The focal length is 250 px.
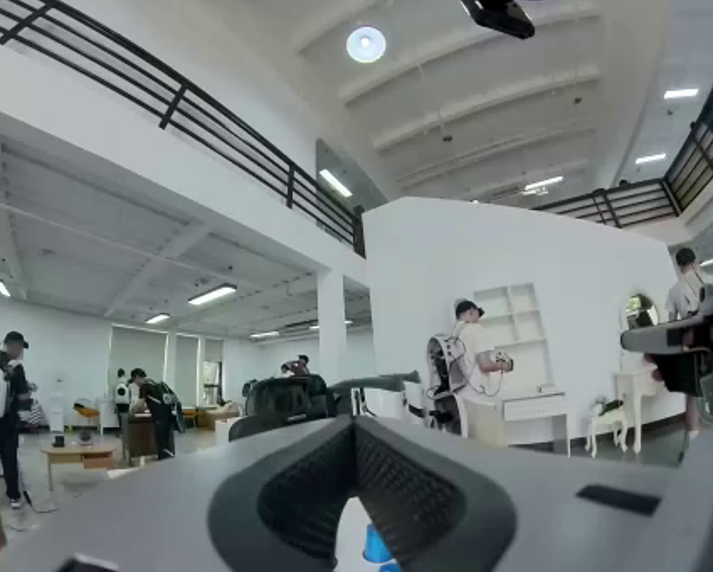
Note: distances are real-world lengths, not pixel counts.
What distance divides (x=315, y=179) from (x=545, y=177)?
618.2 cm

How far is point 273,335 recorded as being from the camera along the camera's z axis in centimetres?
545.3

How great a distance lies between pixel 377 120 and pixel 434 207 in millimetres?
2964

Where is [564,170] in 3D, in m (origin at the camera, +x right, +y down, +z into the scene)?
(5.504, -3.050, 5.365)

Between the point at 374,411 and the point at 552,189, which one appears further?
the point at 552,189

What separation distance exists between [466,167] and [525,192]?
6.047 feet

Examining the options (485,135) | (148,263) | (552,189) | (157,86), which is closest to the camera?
(157,86)

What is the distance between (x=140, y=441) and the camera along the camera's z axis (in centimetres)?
276.1

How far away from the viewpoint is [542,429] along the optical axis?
2.182 m

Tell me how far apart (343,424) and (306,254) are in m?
2.604

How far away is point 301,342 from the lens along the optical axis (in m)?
5.489

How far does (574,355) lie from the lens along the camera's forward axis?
2.117 m

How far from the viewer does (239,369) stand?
17.066ft

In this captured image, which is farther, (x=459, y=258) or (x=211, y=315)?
(x=211, y=315)

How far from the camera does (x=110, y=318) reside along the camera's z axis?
4109 mm

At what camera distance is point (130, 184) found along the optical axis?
50.07 inches

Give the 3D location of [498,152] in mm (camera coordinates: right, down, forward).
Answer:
(3368, -3157, 5203)

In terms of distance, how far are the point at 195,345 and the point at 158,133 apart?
500.7 centimetres

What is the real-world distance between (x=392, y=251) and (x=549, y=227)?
6.748 ft

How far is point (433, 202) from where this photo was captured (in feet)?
11.425

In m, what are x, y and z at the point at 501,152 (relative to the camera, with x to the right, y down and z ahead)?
(3.512, -3.216, 5.279)

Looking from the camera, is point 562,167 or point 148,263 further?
point 562,167

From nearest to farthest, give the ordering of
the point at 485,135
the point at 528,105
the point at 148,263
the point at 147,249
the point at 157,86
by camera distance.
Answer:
the point at 157,86, the point at 147,249, the point at 148,263, the point at 528,105, the point at 485,135
